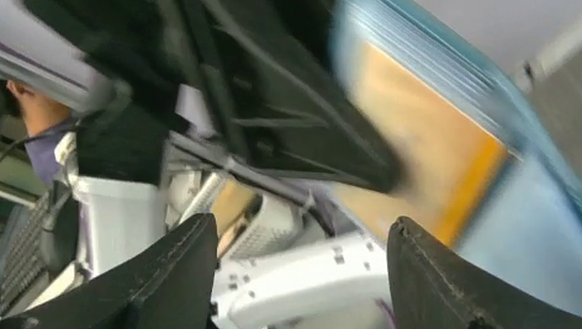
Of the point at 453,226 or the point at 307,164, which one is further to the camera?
the point at 307,164

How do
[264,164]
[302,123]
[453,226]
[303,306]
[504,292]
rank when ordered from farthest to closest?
[303,306], [264,164], [302,123], [453,226], [504,292]

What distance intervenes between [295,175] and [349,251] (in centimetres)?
26.1

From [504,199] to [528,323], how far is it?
87 mm

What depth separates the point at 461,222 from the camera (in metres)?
0.17

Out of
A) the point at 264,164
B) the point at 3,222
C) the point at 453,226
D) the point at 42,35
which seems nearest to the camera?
the point at 453,226

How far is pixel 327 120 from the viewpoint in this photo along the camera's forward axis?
18.8 centimetres

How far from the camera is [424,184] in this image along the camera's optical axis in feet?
0.57

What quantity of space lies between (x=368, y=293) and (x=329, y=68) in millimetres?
313

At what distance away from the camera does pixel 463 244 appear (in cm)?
17.5

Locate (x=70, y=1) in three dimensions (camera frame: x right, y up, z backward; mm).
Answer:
(-114, 85, -280)

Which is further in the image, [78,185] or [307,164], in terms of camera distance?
[78,185]

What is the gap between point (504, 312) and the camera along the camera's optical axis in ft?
0.26

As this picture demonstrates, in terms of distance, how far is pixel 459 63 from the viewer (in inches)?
5.95

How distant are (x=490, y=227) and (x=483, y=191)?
1.3cm

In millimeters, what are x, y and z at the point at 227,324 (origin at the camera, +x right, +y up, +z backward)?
(-57, -146, -489)

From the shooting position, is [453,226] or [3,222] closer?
[453,226]

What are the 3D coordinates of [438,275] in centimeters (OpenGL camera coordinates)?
(2.7, -2.0, -9.5)

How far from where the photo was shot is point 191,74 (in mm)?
231

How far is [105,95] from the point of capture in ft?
1.04

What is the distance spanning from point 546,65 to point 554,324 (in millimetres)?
636

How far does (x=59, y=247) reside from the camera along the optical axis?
61.8 cm

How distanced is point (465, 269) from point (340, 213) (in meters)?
0.75
